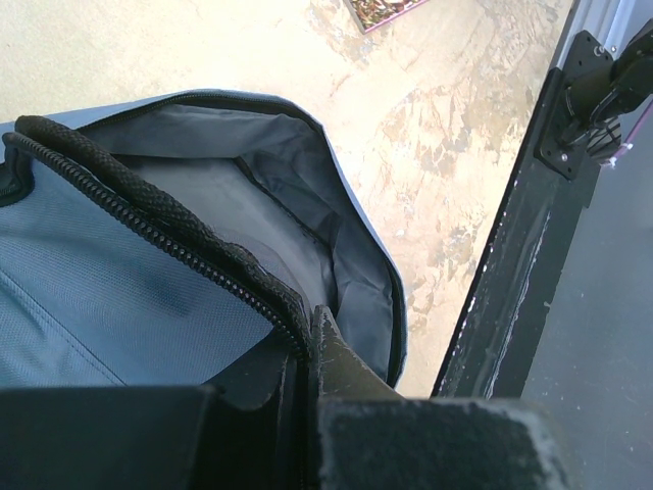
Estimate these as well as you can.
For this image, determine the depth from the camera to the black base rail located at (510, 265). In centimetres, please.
46.5
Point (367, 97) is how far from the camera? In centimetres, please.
40.4
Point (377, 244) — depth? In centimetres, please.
29.0
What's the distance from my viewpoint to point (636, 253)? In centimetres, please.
55.7
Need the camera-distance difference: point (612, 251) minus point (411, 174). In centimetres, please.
11.6
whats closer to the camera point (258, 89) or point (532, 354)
point (258, 89)
